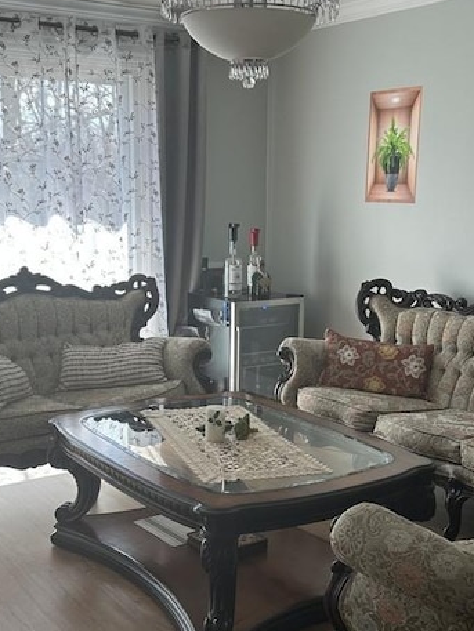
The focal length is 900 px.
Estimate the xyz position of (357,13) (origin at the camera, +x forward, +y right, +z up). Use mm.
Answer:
(5749, 753, 1891)

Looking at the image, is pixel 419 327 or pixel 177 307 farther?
pixel 177 307

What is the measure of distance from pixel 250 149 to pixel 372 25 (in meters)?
1.31

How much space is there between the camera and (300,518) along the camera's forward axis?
9.74 feet

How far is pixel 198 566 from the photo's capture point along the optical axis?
3.49m

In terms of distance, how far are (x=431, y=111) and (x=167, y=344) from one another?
81.3 inches

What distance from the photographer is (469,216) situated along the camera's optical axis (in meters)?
5.15

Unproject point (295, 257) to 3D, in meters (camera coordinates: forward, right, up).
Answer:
(6.49, 0.42, 0.41)

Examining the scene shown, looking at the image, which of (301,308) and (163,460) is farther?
(301,308)

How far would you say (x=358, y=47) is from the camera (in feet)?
19.1

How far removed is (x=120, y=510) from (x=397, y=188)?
105 inches

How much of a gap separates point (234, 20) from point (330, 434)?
170 centimetres

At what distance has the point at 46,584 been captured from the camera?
138 inches

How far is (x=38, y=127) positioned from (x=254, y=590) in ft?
11.3

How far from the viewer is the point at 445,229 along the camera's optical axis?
5.29m

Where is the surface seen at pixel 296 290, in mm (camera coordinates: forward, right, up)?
(6505, 429, 176)

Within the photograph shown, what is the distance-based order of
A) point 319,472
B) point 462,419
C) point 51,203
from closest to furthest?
1. point 319,472
2. point 462,419
3. point 51,203

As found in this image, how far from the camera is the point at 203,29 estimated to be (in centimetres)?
318

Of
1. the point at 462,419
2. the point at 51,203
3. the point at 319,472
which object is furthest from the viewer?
the point at 51,203

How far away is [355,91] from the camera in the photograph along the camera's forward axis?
19.2 ft

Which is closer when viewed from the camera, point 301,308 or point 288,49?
point 288,49

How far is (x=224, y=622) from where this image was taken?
291 cm

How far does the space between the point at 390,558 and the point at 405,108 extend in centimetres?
385
